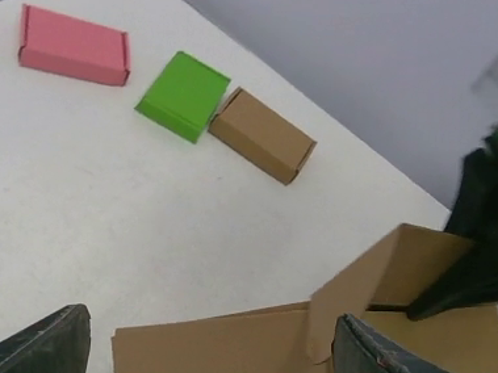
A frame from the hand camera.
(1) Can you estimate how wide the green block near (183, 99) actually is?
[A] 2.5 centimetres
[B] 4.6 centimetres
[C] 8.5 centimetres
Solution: C
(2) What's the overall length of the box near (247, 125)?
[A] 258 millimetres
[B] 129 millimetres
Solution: B
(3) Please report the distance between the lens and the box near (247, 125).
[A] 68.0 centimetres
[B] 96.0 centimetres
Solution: A
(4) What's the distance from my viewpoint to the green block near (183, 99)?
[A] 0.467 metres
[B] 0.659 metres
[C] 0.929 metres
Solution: B
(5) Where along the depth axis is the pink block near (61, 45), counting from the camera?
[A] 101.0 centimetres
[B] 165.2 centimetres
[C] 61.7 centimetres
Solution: C
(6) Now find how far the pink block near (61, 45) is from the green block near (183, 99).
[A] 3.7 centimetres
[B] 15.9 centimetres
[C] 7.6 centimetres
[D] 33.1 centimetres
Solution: B
